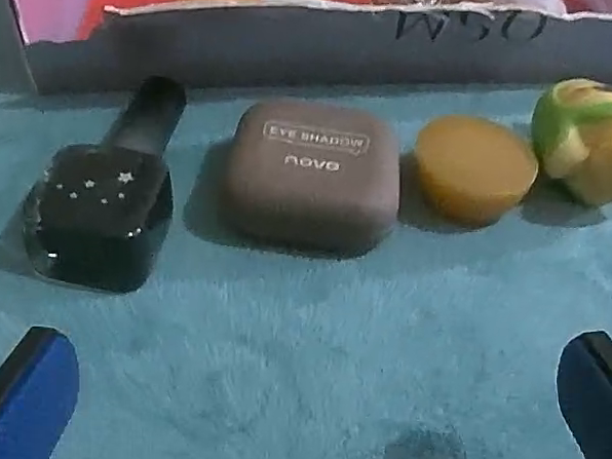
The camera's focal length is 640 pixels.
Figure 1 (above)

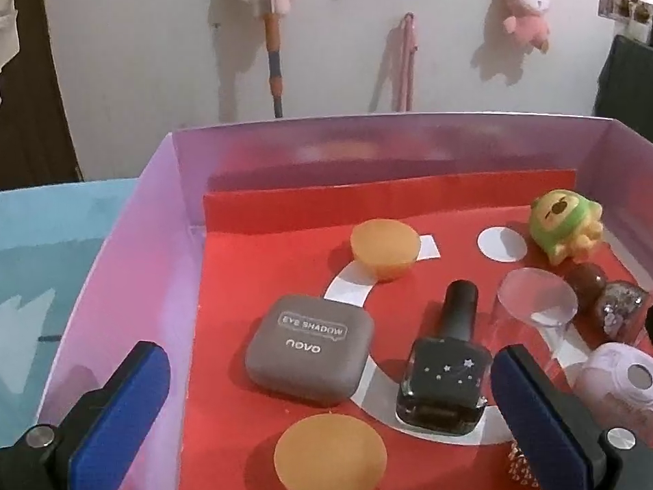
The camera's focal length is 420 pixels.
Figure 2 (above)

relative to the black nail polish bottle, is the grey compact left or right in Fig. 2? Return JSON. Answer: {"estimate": "left"}
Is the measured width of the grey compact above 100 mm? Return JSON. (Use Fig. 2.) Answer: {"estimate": false}
